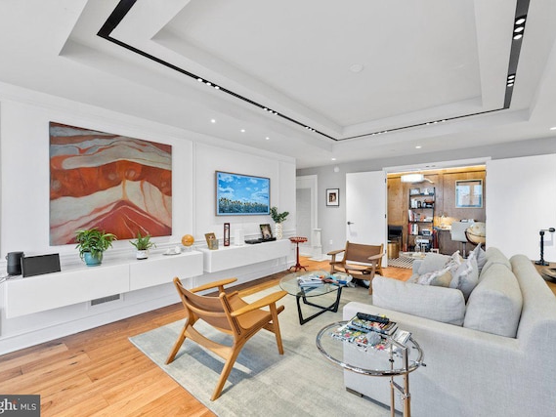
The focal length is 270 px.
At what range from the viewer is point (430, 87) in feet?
9.93

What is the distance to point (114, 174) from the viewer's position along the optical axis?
10.5 feet

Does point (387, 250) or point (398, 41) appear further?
point (387, 250)

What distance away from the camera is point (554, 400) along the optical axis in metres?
1.21

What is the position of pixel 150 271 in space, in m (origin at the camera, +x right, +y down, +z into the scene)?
(-1.49, 0.74, 3.19)

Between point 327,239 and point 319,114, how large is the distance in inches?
141

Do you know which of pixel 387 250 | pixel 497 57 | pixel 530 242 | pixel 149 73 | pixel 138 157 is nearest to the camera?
pixel 497 57

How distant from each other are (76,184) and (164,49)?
178 centimetres

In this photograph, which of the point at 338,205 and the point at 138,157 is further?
the point at 338,205

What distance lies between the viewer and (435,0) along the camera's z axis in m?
1.74

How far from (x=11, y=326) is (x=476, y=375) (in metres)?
3.76

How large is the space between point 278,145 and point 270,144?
192mm

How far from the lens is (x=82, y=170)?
9.76ft

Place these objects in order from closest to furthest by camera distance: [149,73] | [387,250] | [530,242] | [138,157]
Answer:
[149,73] < [138,157] < [530,242] < [387,250]

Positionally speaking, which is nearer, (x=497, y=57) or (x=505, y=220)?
(x=497, y=57)

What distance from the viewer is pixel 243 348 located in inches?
99.5

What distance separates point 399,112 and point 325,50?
2.01 meters

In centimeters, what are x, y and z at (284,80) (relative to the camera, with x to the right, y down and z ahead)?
(8, -139, 290)

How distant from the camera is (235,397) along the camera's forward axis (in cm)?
187

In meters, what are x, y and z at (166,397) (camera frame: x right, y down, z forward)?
(-0.78, 1.34, 1.91)

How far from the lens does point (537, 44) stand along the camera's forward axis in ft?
6.52

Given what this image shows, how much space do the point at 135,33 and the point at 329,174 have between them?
525 cm

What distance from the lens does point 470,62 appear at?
2.49m
